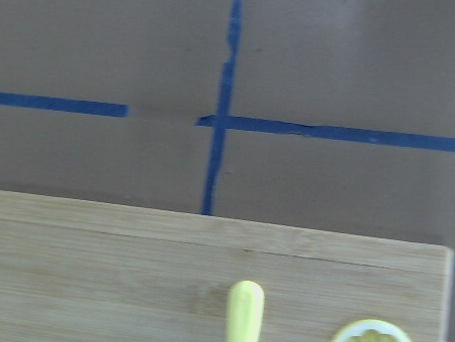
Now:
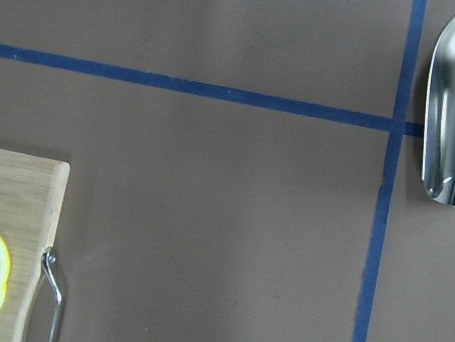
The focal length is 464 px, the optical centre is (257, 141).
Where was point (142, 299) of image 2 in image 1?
out of view
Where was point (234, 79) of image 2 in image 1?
out of view
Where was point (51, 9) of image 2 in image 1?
[403, 89]
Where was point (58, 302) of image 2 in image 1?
out of view
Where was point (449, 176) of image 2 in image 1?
out of view
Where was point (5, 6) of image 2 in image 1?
[355, 90]
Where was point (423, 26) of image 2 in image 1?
out of view
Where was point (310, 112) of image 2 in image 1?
out of view
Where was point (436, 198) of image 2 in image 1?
out of view
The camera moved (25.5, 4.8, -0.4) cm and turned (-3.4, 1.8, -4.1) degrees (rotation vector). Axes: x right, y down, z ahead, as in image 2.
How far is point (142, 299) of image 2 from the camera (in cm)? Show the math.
Match in image 1: out of view, so can't triangulate
Depth by eye ≈ 33.8 cm
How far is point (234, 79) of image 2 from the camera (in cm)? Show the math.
Match in image 1: out of view, so can't triangulate
Depth by eye ≈ 34.6 cm
